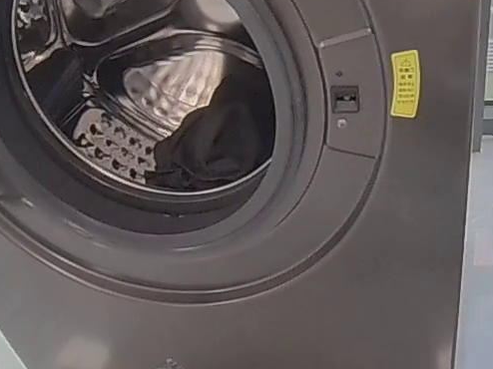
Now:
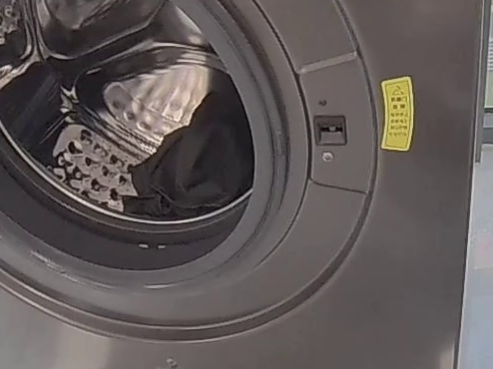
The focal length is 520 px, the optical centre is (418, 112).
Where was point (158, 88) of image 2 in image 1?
[174, 75]
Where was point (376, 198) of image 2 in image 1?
[385, 163]
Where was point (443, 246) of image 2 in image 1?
[445, 209]
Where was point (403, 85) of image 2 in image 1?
[411, 57]
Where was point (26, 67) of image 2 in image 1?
[50, 53]
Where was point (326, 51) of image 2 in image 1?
[343, 27]
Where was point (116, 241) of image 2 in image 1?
[140, 211]
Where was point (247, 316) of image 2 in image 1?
[264, 279]
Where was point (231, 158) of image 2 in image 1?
[247, 134]
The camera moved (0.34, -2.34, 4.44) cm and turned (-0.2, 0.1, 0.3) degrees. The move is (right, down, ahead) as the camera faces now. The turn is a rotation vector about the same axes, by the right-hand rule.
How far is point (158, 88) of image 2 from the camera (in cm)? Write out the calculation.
Match in image 1: (174, 75)
Lens distortion: too large to triangulate
Estimated depth ~ 64.9 cm
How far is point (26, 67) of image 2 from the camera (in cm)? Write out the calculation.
Match in image 1: (50, 53)
Lens distortion: too large to triangulate
Estimated depth ~ 58.9 cm
